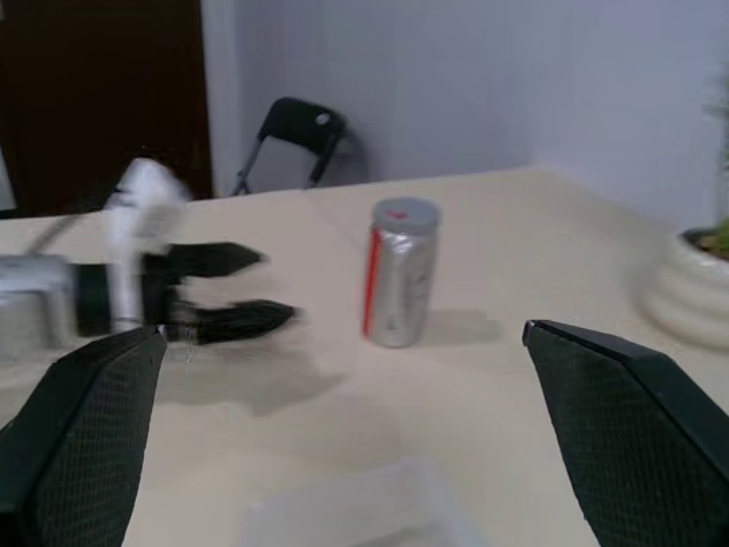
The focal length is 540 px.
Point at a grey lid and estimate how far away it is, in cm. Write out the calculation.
Position in the image: (414, 217)
Edges: (373, 216), (439, 216)
Apparent size = 439 - 373 = 66 px
Actual size ≈ 5.0 cm
Depth = focal length × actual size / apparent size = 540 × 5.0 / 66 = 40.9 cm
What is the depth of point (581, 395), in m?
0.082
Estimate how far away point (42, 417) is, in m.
0.064
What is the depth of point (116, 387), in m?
0.078
